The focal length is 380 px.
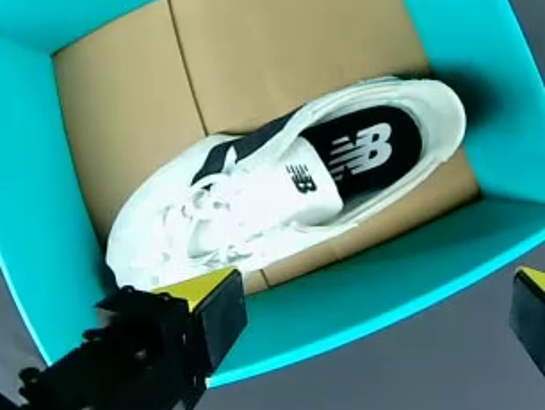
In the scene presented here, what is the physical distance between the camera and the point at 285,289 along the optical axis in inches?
12.22

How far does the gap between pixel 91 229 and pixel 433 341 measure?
34.6 cm

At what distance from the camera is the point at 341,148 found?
26.6 centimetres

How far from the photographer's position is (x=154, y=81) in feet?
1.046

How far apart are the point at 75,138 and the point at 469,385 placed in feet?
1.556

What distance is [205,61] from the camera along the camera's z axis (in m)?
0.313

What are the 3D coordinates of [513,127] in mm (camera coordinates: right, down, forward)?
(162, -50, 212)

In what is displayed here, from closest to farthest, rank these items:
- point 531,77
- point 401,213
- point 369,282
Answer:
point 531,77, point 369,282, point 401,213

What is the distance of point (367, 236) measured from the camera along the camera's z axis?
0.316 metres

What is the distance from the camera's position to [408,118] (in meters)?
0.255

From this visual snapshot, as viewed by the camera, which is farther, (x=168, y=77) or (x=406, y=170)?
(x=168, y=77)

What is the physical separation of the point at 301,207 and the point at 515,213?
0.151m

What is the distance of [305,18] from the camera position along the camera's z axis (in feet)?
0.987

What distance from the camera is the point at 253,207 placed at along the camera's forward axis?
0.234 meters

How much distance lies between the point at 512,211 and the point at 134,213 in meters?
0.282

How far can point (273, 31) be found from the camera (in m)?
0.305

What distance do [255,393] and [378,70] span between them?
0.336 metres

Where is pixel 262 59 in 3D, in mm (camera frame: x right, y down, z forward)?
(-12, -124, 309)

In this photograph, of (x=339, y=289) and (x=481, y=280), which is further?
(x=481, y=280)

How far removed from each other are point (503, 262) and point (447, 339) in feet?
0.614

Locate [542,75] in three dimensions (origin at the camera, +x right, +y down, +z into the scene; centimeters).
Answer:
(27.1, -12.7, 29.1)

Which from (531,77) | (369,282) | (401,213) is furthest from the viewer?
(401,213)

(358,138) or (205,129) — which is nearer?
(358,138)
